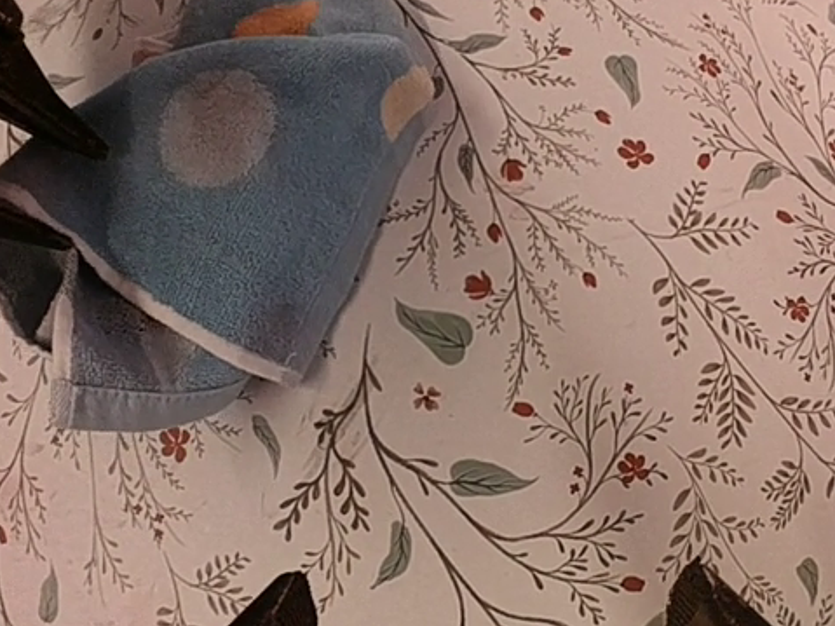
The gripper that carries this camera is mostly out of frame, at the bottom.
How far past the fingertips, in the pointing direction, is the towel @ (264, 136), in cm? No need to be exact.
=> 14cm
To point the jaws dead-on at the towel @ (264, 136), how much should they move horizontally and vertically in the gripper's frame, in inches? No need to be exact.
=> left 3in / up 2in
